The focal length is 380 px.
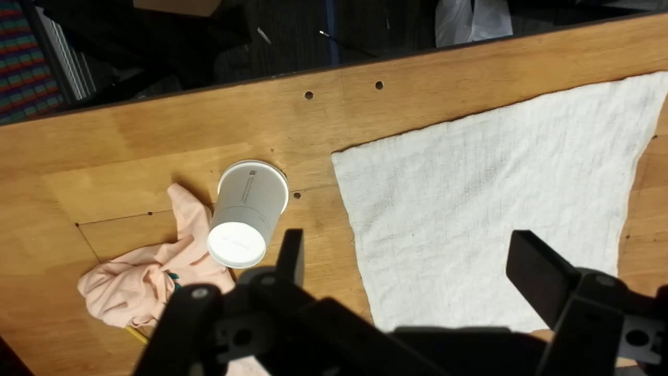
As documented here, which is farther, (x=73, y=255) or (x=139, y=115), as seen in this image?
(x=73, y=255)

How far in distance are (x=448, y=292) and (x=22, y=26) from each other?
50.31 inches

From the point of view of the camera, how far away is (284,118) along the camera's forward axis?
0.451 metres

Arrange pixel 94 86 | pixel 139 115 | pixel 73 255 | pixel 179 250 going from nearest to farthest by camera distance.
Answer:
pixel 139 115 < pixel 179 250 < pixel 73 255 < pixel 94 86

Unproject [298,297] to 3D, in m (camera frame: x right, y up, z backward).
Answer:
(-0.010, -0.030, -0.105)

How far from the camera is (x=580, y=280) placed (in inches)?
4.66

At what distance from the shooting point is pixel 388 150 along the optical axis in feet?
1.542

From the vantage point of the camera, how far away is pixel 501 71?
0.426 metres

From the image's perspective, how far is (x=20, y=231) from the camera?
521 mm

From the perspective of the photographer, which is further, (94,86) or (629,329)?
(94,86)

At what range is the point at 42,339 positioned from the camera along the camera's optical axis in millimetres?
627

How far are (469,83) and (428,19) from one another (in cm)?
96.6

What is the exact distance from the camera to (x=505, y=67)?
1.389ft

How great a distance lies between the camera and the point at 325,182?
49.3 centimetres

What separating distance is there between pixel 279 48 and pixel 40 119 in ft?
3.141

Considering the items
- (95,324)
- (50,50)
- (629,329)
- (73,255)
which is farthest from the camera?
(50,50)

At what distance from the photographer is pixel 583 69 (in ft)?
1.398

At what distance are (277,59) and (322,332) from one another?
1.338 m

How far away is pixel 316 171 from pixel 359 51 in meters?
0.950

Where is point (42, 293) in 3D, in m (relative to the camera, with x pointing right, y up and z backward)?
(-0.441, -0.156, -0.577)

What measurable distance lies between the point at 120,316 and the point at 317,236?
0.281 metres

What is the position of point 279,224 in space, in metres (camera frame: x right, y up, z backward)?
(-0.077, -0.048, -0.525)

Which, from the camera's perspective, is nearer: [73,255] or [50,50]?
[73,255]
